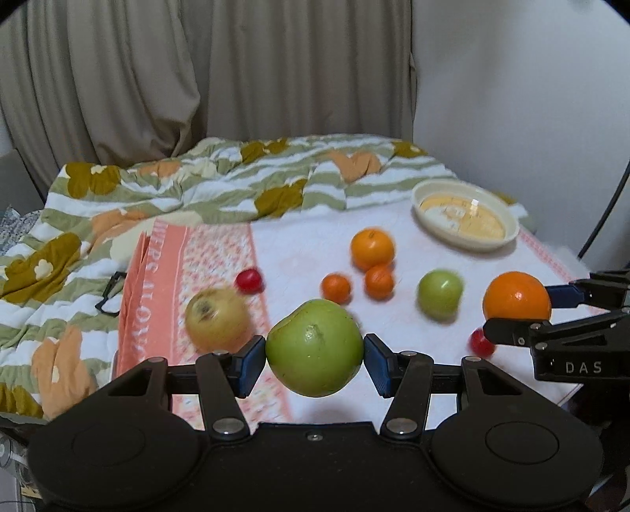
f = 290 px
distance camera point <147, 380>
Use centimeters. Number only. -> 8.7
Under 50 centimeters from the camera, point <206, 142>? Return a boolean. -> False
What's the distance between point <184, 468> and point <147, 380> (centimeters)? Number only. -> 5.4
